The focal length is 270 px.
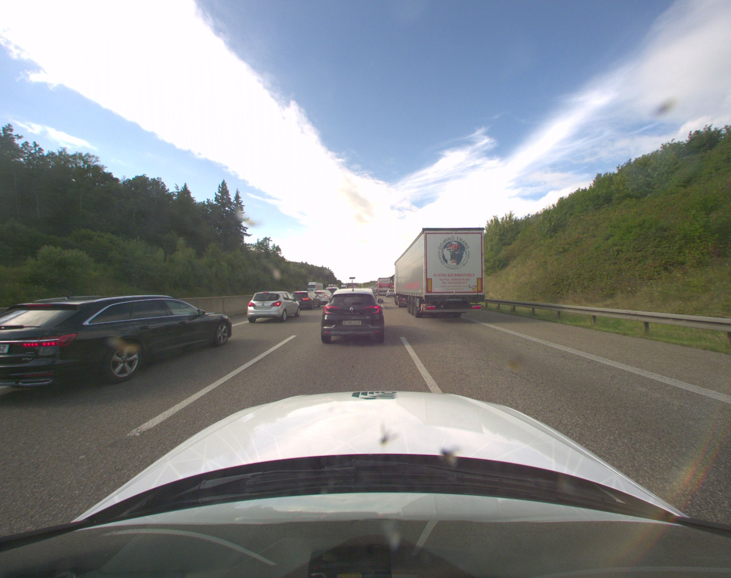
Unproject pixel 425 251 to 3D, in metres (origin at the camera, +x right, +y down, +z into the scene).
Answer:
(2.30, -1.48, 11.39)

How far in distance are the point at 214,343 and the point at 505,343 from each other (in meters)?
7.76

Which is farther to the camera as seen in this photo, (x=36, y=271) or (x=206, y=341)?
(x=36, y=271)

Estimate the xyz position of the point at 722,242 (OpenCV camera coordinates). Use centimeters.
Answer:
(1572, -197, 1221)

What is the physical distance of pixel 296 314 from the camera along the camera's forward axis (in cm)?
1535

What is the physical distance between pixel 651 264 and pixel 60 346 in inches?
824

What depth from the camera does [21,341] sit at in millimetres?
3711

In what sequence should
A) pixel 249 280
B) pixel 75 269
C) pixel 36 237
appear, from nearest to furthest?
1. pixel 75 269
2. pixel 36 237
3. pixel 249 280

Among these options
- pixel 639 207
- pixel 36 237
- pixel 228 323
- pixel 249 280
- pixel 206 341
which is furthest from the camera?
pixel 249 280

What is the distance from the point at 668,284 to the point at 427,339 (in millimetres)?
12704

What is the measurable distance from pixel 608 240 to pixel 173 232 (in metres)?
84.3

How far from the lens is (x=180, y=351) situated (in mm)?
6257

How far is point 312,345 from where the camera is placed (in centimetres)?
750

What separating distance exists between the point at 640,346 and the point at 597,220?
2537 cm

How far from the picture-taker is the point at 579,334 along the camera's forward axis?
855cm

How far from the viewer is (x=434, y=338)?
843cm

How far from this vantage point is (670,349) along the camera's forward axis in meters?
6.45

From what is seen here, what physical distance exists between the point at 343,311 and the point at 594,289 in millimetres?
15550

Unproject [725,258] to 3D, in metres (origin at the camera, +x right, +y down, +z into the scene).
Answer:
(14.93, -1.18, 11.51)

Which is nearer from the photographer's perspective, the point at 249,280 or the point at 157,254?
the point at 157,254

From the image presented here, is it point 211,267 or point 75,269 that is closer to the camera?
point 75,269

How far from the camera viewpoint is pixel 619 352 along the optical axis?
6185 millimetres

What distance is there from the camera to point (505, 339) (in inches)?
317
